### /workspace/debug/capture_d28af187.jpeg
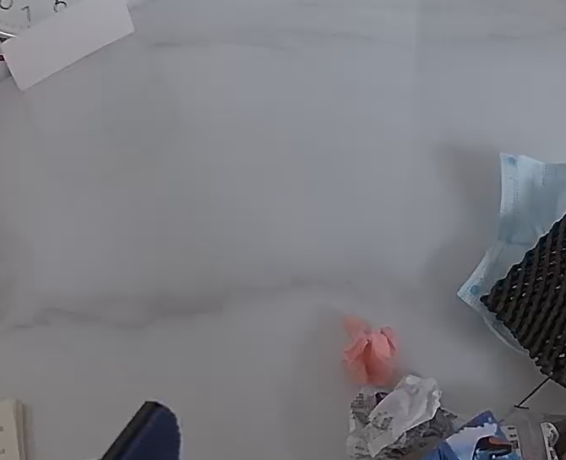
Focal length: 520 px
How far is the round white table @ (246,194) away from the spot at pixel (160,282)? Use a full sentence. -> distance from the round white table @ (246,194) to the spot at pixel (160,282) is roughly 10.6 cm
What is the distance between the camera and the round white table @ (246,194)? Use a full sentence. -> From the viewpoint of this photo, the round white table @ (246,194) is 44.8 cm away.
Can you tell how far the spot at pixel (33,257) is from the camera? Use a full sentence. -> Seen from the camera, the spot at pixel (33,257) lies at a depth of 44.2 cm.
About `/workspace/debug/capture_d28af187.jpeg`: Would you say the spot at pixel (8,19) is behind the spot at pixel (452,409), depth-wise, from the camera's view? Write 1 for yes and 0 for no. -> 1
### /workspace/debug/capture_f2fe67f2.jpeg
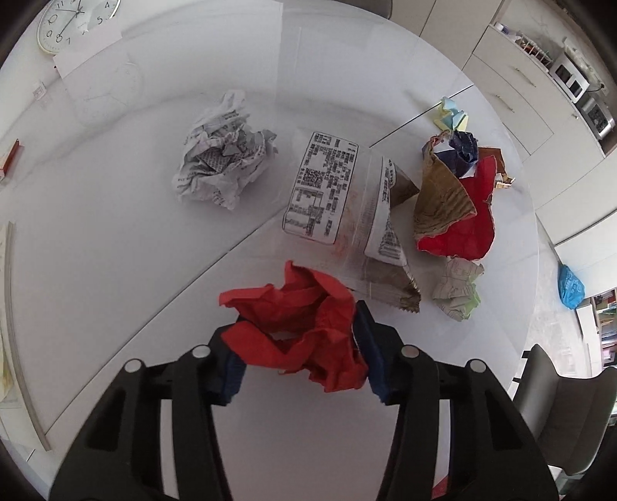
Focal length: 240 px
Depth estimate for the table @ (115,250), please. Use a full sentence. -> The camera is separated from the table @ (115,250) by 13.1 cm.
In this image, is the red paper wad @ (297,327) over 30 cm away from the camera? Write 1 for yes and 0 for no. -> 0
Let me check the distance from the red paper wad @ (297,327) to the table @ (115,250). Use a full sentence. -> The actual distance between the red paper wad @ (297,327) and the table @ (115,250) is close to 13.6 cm.
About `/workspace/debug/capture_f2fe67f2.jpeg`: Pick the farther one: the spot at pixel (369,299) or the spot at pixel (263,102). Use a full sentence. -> Of the spot at pixel (369,299) and the spot at pixel (263,102), the one farther from the camera is the spot at pixel (263,102).
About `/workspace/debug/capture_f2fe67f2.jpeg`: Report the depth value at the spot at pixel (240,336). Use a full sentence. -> The estimated depth of the spot at pixel (240,336) from the camera is 8.7 cm.
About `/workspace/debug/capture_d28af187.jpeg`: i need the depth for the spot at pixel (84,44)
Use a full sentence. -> The depth of the spot at pixel (84,44) is 66.0 cm.
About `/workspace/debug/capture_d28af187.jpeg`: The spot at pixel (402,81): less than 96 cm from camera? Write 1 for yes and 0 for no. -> 1
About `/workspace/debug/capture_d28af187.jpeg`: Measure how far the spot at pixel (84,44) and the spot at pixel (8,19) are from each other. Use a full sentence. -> In the real scene, the spot at pixel (84,44) and the spot at pixel (8,19) are separated by 12.1 cm, point to point.
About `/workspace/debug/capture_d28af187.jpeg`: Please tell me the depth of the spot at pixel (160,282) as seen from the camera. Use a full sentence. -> The spot at pixel (160,282) sits 40.1 cm from the camera.
